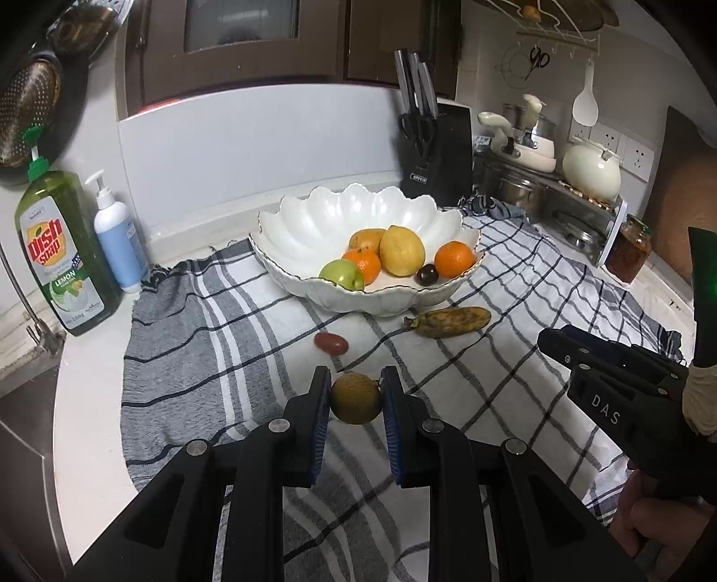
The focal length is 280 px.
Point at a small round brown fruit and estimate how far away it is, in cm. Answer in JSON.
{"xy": [356, 399], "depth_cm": 10.2}
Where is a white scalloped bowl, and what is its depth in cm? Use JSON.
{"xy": [314, 224], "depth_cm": 40.5}
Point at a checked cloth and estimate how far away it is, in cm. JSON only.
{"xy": [516, 277], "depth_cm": 37.1}
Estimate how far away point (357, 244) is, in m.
0.344
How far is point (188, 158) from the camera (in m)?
0.318
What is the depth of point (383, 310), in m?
0.258
